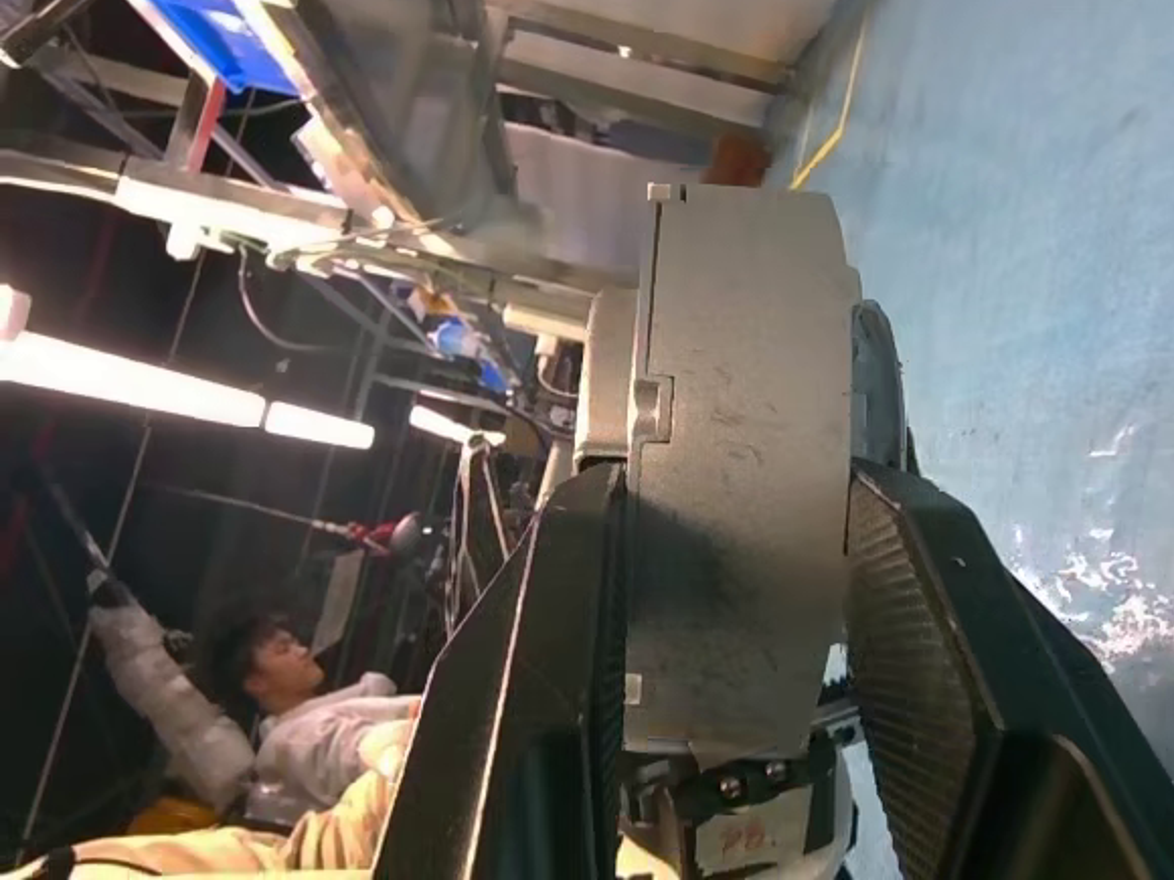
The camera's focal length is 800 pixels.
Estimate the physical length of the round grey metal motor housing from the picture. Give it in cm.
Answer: 7.4 cm
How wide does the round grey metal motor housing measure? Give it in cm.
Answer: 2.5 cm
